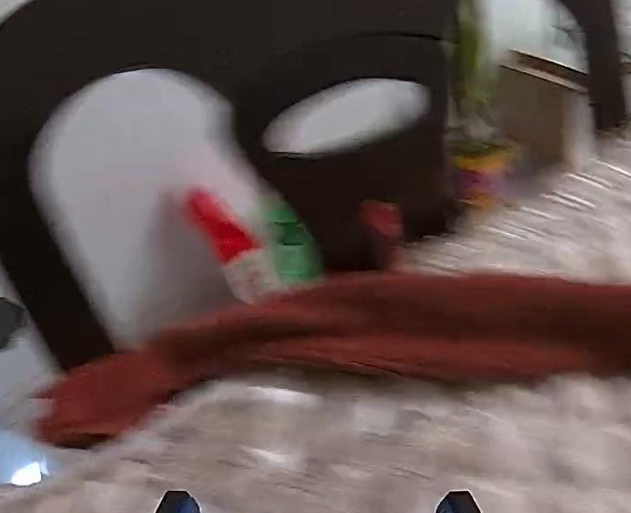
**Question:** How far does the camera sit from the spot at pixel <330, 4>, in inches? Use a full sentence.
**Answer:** From where the picture was taken, the spot at pixel <330, 4> is about 9.8 inches away.

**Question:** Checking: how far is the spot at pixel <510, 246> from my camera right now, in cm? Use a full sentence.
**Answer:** The estimated depth of the spot at pixel <510, 246> from the camera is 26.7 centimetres.

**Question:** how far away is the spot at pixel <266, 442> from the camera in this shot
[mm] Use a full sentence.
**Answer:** Measured from the camera, the spot at pixel <266, 442> is 194 millimetres away.

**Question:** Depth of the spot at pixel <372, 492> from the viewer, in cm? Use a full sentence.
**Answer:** From the viewpoint of this photo, the spot at pixel <372, 492> is 16.8 centimetres away.

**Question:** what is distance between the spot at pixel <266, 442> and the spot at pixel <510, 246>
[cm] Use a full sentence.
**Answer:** The actual distance between the spot at pixel <266, 442> and the spot at pixel <510, 246> is close to 15.6 centimetres.

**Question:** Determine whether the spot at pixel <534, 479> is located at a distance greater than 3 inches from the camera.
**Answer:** yes

